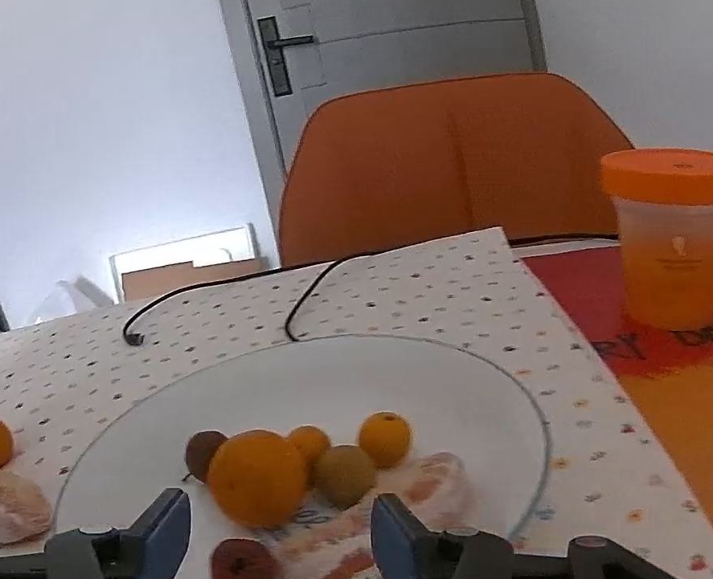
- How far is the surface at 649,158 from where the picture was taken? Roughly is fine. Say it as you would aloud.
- Thirty-seven centimetres
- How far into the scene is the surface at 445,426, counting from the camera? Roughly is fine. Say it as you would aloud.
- Twenty-seven centimetres
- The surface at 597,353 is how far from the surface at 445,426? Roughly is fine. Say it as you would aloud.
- Fourteen centimetres
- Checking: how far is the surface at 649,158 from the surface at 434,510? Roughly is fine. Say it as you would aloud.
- Twenty-nine centimetres
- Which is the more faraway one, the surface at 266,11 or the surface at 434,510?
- The surface at 266,11
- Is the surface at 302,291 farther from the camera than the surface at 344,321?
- Yes
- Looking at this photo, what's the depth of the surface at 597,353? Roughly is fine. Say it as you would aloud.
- Thirty-five centimetres
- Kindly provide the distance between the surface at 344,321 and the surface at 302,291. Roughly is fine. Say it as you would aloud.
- Ten centimetres
